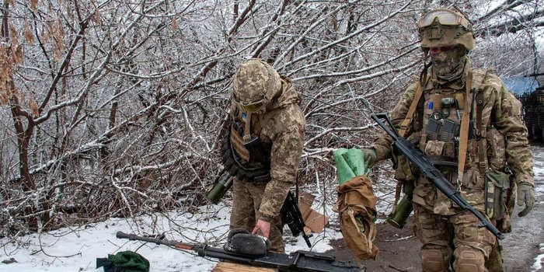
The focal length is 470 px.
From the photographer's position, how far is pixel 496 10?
6.77 m

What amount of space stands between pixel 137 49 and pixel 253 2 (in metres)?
1.48

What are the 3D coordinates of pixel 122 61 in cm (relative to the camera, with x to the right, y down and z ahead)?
(-168, -84, 530)

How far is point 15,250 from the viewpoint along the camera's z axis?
446cm

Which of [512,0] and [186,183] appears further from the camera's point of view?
[512,0]

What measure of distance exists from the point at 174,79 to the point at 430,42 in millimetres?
3141

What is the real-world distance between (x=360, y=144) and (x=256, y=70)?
3.81 meters

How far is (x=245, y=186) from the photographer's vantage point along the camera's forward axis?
3.36m

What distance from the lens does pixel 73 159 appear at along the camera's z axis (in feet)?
17.6

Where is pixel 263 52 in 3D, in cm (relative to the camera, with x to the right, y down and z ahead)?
(-11, -108, 612)

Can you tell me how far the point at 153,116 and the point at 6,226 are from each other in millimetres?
1926

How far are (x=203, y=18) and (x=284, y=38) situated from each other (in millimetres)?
1096

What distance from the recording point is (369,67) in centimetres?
573

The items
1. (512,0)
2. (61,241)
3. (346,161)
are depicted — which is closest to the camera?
(346,161)

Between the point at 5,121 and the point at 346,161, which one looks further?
the point at 5,121

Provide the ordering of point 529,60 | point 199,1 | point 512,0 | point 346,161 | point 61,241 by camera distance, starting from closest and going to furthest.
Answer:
point 346,161 → point 61,241 → point 199,1 → point 512,0 → point 529,60

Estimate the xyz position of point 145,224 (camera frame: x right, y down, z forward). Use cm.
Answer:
(-138, 97, 518)

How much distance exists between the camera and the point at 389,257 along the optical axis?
188 inches

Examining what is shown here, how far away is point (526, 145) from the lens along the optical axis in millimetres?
3117

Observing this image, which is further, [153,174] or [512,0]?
[512,0]

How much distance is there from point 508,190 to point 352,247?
1.22 meters

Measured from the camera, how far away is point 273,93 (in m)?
2.96

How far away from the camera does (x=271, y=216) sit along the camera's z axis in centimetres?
295
